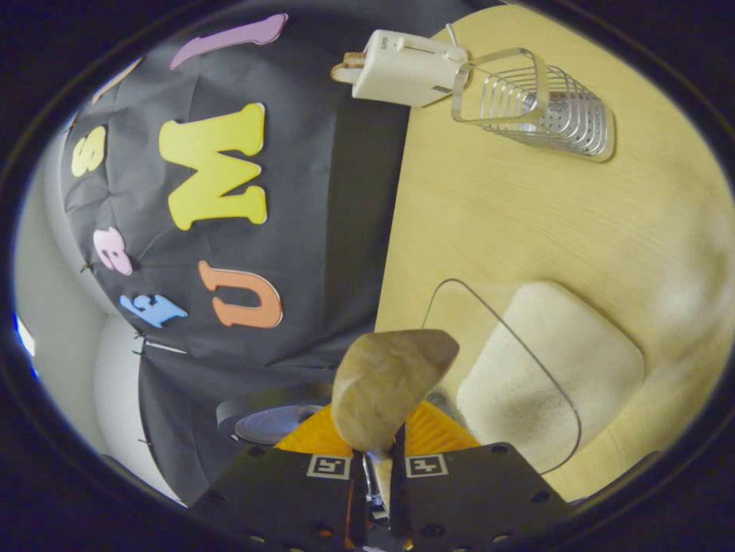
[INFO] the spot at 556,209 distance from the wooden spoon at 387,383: 26.4 centimetres.
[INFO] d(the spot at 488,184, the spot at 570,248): 16.7 centimetres.
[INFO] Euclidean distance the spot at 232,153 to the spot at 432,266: 53.3 centimetres.
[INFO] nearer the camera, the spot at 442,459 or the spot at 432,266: The spot at 442,459.
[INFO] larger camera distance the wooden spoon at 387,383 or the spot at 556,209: The spot at 556,209.
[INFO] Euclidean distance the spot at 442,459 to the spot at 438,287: 42.6 centimetres.
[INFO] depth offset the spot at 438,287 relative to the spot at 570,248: 27.5 centimetres.
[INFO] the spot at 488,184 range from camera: 31.2 centimetres.
